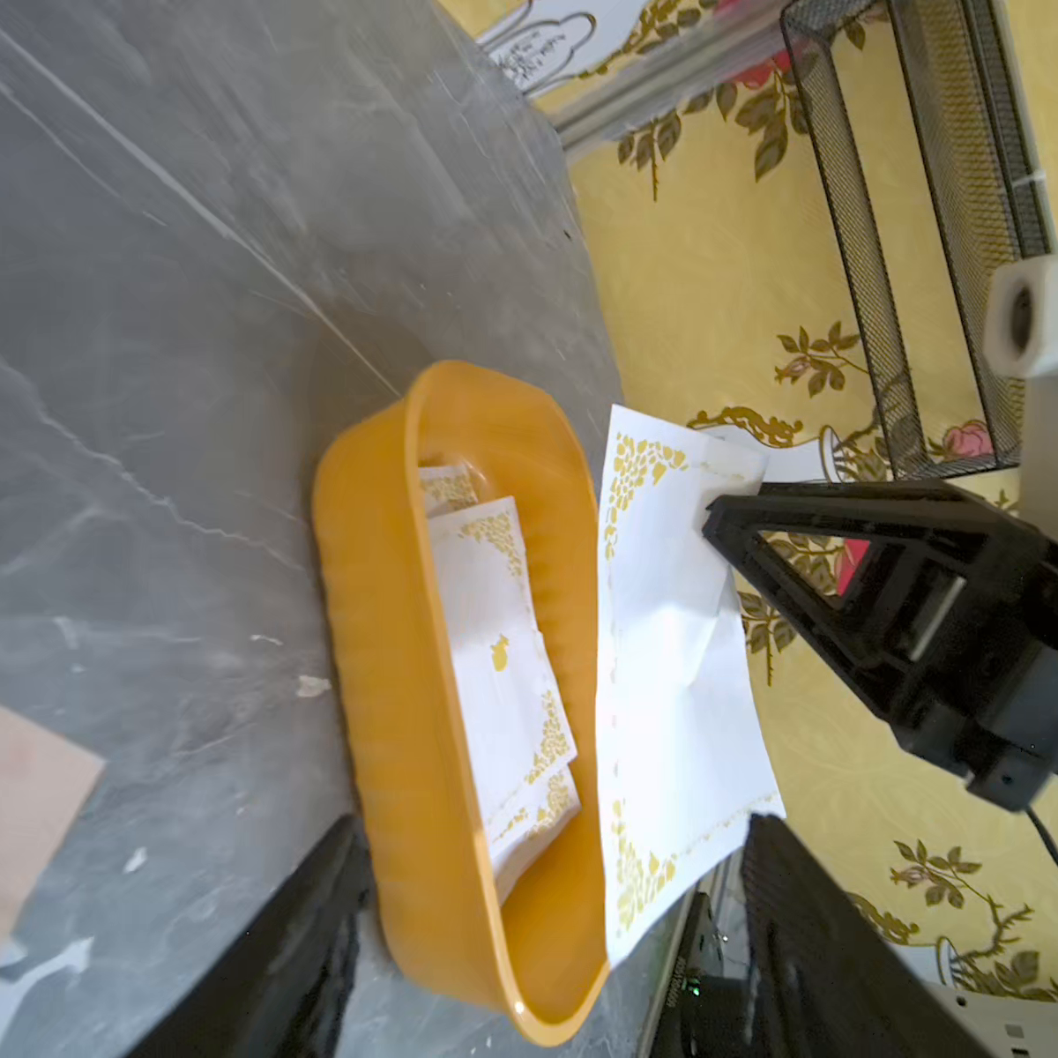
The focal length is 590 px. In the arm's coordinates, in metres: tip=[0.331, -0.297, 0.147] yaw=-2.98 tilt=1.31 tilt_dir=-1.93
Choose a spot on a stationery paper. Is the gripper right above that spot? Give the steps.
Stationery paper: pixel (682, 755)
Going straight down, the gripper lands at: (86, 858)
Gap right in the picture ~ 0.120 m
Gap up in the picture ~ 0.031 m
Picture right, in the arm's axes = (cos(yaw), sin(yaw)) = (cos(-2.98), sin(-2.98)) = (-0.987, -0.161)
Picture up, in the arm's axes = (-sin(yaw), cos(yaw)) = (0.161, -0.987)
Move = gap right * picture right + gap up * picture up = 0.120 * (-0.987, -0.161) + 0.031 * (0.161, -0.987) = (-0.113, -0.050) m
New position = tip + move = (0.331, -0.297) + (-0.113, -0.050) = (0.218, -0.347) m
Length of the move = sqrt((-0.113)**2 + (-0.050)**2) = 0.124 m
Lined up (within 0.02 m)? 0.124 >= 0.02, so no
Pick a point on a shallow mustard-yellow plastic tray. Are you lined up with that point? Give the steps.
Shallow mustard-yellow plastic tray: pixel (495, 409)
Going straight down, the gripper lands at: (86, 858)
Gap right in the picture ~ 0.089 m
Gap up in the picture ~ 0.178 m
Picture right, in the arm's axes = (cos(yaw), sin(yaw)) = (cos(-2.98), sin(-2.98)) = (-0.987, -0.161)
Picture up, in the arm's axes = (-sin(yaw), cos(yaw)) = (0.161, -0.987)
Move = gap right * picture right + gap up * picture up = 0.089 * (-0.987, -0.161) + 0.178 * (0.161, -0.987) = (-0.059, -0.190) m
New position = tip + move = (0.331, -0.297) + (-0.059, -0.190) = (0.272, -0.487) m
Length of the move = sqrt((-0.059)**2 + (-0.190)**2) = 0.199 m
Lined up (within 0.02 m)? 0.199 >= 0.02, so no
